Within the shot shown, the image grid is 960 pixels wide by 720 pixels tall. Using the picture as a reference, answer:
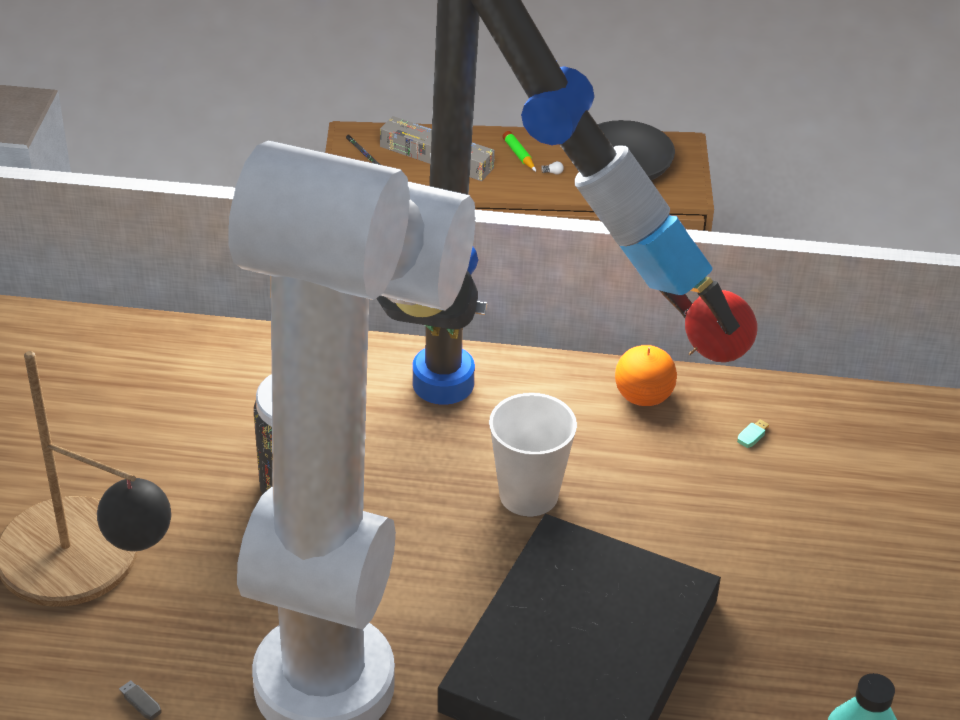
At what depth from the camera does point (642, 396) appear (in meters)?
2.000

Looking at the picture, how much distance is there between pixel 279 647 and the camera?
1732mm

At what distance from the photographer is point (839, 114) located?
3865mm

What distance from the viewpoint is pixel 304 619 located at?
1620 mm

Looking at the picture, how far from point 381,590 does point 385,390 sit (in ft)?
1.428

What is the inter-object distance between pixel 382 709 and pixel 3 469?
513 millimetres

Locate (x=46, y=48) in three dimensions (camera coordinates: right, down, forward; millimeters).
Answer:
(-929, -667, 3981)

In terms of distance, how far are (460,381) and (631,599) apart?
35.0 cm

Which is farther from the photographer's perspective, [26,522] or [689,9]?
[689,9]

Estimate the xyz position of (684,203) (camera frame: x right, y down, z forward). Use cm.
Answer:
(31.9, -24.4, 290.1)

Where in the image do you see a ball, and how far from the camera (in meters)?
[134,515], 1.655 meters

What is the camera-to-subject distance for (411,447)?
1.979m

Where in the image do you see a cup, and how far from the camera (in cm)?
(531, 431), 191.8 cm

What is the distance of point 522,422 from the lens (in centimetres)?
191.0

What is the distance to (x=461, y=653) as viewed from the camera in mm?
1728

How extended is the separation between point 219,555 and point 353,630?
25.9cm

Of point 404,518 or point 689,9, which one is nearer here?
point 404,518

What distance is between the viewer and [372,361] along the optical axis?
6.815ft
